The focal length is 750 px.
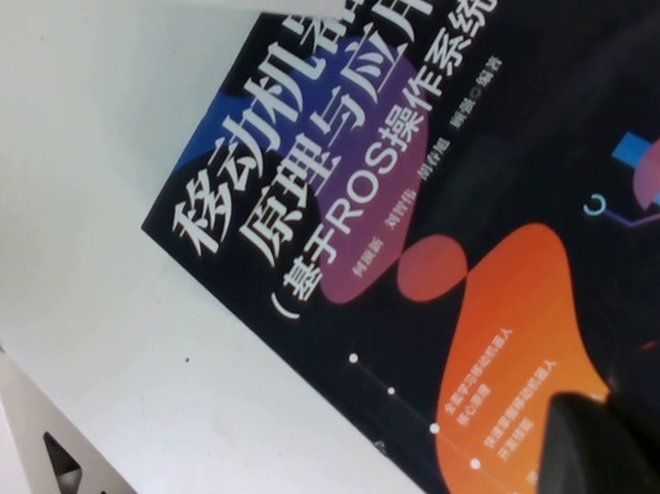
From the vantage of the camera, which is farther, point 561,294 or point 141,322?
point 141,322

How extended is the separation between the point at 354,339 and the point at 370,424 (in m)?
0.030

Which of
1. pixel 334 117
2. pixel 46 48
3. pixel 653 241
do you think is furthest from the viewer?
pixel 46 48

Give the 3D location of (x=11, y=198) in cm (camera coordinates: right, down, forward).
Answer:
(-20.1, -3.1, 46.9)

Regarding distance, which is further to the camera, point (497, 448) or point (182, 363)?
point (182, 363)

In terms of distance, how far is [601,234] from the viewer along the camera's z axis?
229 millimetres

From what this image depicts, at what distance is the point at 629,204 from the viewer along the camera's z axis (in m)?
0.226

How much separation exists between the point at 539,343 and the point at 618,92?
0.080 meters

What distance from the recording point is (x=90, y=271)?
1.408 feet

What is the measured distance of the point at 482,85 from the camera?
9.94 inches

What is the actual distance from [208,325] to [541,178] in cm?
20.4

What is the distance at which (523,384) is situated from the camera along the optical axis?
9.20 inches

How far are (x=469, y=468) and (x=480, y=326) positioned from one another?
4.5cm

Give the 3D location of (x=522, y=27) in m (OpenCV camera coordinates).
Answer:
(0.062, -0.071, 0.248)

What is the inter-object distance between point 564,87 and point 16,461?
0.392 metres

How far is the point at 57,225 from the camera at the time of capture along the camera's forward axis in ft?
1.465

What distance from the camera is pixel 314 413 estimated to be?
13.71 inches

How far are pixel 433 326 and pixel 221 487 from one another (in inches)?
6.92

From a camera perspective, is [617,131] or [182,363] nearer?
[617,131]

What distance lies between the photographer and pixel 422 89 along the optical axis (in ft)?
0.864

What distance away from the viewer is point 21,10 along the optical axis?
482mm

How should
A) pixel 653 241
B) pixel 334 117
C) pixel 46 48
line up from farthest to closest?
pixel 46 48, pixel 334 117, pixel 653 241

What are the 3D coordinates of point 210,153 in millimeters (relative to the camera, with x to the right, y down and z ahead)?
(-49, -39, 308)
